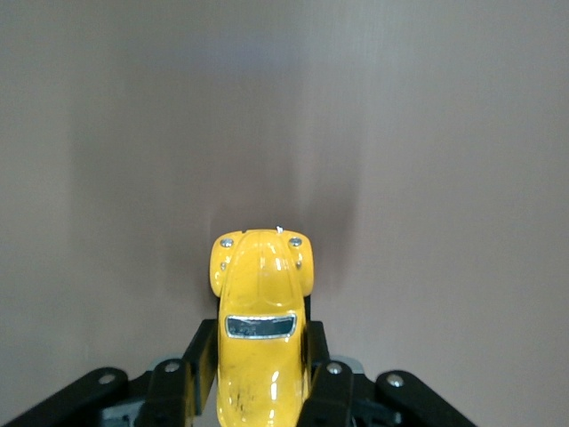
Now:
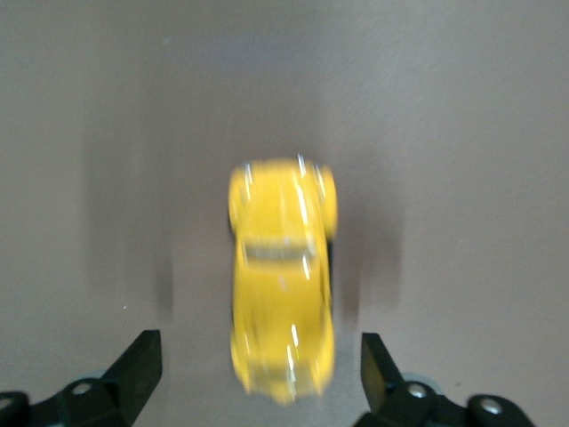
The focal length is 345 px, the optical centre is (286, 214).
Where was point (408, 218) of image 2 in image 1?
[361, 267]
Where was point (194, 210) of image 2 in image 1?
[155, 261]
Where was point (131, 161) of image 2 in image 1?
[89, 212]
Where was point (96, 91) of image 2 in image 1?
[49, 140]
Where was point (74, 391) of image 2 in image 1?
on the gripper
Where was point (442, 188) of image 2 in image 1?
[393, 239]
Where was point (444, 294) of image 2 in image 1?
[394, 335]
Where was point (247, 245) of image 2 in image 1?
moved
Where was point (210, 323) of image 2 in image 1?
hidden
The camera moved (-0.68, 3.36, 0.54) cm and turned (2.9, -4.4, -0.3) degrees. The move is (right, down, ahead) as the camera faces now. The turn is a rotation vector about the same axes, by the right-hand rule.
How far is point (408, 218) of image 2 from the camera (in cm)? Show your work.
Match in image 1: (361, 267)
Lens distortion: small
Corrected for the turn = (361, 267) rotated by (-2.9, 4.4, 0.3) degrees = (390, 287)
Parallax in y = 287 - 218 = 69 px
Pixels from centre = 287 - 214 = 73 px
Depth = (focal length * move down - pixels from centre * move ahead) / parallax = (345 * 3.36 - 73 * 0.54) / 69 = (1159.2 - 39.42) / 69 = 1119.78 / 69 = 16.2 cm
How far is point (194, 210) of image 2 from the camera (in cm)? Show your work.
Match in image 1: (155, 261)
Lens distortion: small
Corrected for the turn = (155, 261) rotated by (-2.9, 4.4, 0.3) degrees = (183, 277)
Parallax in y = 277 - 210 = 67 px
Pixels from centre = 277 - 214 = 63 px
Depth = (focal length * move down - pixels from centre * move ahead) / parallax = (345 * 3.36 - 63 * 0.54) / 67 = (1159.2 - 34.02) / 67 = 1125.18 / 67 = 16.8 cm
